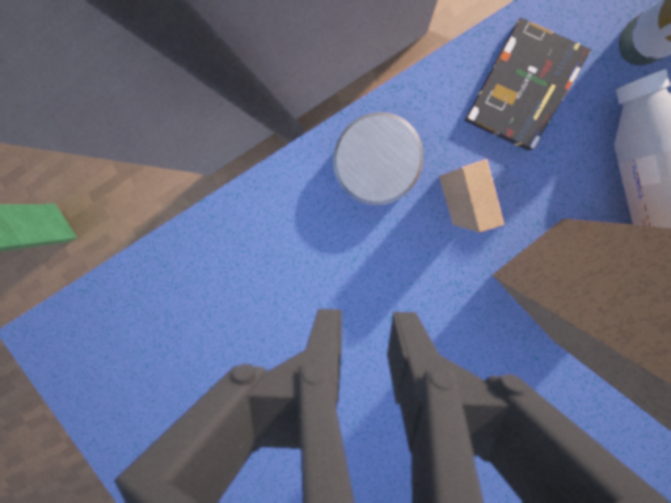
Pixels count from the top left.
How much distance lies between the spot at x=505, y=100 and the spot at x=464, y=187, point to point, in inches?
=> 4.5 inches
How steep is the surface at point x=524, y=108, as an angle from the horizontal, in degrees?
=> 0 deg
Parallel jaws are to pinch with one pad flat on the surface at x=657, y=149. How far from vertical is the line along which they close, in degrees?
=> 37 deg
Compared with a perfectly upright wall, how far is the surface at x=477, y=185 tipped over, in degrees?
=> 90 deg
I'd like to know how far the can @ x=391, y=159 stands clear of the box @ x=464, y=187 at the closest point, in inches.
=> 0.9 inches
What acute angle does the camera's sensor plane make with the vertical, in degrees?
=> 78 deg
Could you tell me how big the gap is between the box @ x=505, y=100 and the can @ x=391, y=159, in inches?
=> 2.0 inches
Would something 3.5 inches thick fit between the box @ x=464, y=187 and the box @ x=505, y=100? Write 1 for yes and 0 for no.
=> 0
